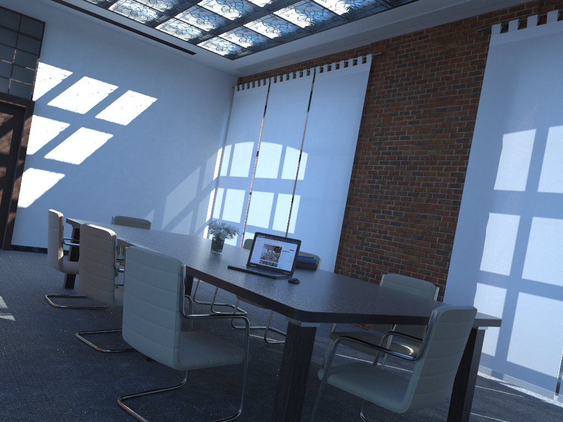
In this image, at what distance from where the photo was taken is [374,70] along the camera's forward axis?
6.94 metres

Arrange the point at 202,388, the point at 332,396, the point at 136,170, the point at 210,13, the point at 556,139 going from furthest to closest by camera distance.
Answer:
1. the point at 136,170
2. the point at 210,13
3. the point at 556,139
4. the point at 332,396
5. the point at 202,388

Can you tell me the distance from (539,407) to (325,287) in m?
2.44

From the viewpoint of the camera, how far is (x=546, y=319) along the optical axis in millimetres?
4599

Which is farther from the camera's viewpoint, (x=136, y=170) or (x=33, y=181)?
(x=136, y=170)

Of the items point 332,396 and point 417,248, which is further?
point 417,248

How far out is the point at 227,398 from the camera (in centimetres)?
317

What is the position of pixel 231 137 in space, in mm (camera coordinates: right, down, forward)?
(-996, -1858, 9752)

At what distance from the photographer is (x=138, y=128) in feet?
29.3

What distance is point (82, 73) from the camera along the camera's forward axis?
825 cm

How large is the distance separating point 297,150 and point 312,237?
155cm

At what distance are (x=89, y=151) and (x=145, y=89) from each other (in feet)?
5.06

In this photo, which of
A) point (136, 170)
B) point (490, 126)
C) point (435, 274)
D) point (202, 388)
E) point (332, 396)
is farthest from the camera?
point (136, 170)

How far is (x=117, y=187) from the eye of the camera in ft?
29.0

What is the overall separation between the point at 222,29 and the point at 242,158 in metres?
2.46

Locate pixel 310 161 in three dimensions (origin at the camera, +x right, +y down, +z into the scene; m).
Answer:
(0.46, -1.08, 7.68)

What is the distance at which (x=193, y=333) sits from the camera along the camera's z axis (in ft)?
10.1

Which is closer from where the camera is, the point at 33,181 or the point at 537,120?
the point at 537,120

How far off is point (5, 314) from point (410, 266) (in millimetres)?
4365

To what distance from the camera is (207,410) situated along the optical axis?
292 centimetres

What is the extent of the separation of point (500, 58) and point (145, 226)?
4.81m

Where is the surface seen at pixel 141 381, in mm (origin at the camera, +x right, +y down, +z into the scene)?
(-924, 995, 3204)

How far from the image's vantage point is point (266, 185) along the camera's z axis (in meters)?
8.55
